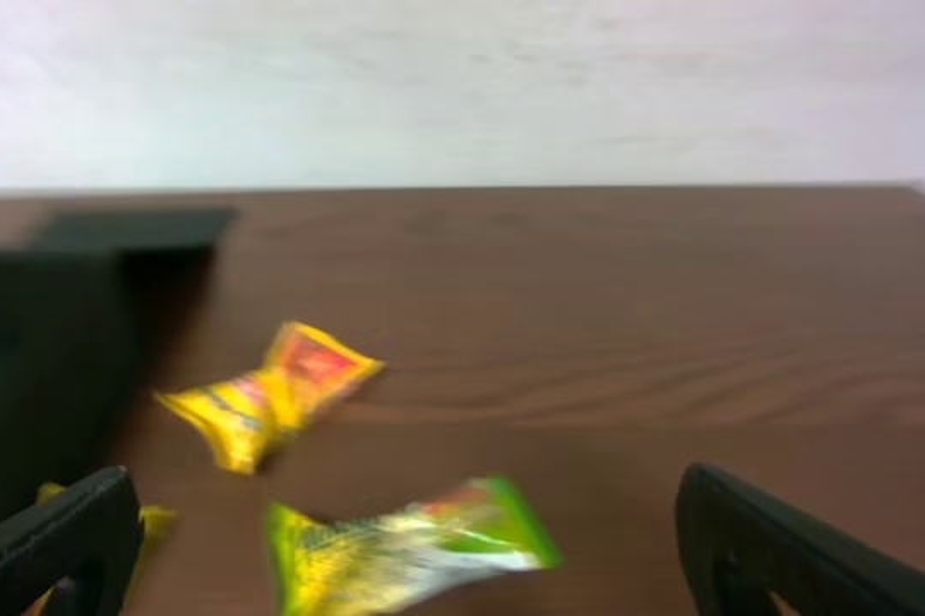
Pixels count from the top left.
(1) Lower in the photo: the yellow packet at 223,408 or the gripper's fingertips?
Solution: the gripper's fingertips
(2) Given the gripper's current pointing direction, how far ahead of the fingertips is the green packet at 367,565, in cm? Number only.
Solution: 9.5
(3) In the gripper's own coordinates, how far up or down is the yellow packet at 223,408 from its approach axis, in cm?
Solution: 10.0 down
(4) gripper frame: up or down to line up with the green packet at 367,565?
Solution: down
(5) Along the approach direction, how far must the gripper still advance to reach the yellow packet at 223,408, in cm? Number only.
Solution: 17.2
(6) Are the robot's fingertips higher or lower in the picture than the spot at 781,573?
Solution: higher
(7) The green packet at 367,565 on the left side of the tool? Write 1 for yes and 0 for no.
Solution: 1
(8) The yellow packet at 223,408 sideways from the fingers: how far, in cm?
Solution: 9.4 left
